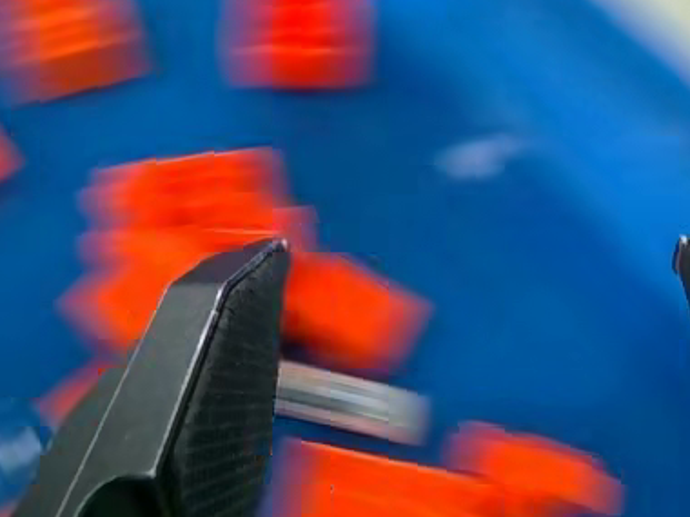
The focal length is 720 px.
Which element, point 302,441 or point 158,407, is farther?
point 302,441

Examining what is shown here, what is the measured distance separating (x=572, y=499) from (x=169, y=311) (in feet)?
0.361

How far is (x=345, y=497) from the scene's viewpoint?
0.146 meters

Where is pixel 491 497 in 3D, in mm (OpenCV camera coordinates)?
(30, 48, 146)

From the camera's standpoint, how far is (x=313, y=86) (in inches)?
8.34

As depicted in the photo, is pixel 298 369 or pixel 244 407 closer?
pixel 244 407

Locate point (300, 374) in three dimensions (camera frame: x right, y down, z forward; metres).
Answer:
(-0.010, 0.026, 0.166)

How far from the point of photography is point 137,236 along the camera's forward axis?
0.176 metres

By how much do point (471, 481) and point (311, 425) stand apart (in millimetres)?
37

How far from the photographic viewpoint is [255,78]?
8.44 inches

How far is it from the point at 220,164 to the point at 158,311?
0.114 metres

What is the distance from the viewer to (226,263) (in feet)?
0.290

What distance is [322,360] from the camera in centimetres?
17.0

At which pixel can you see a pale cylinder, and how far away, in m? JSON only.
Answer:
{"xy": [349, 403], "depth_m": 0.163}

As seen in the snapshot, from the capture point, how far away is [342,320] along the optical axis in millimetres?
172

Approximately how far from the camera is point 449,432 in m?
0.162

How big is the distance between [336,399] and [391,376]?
14mm
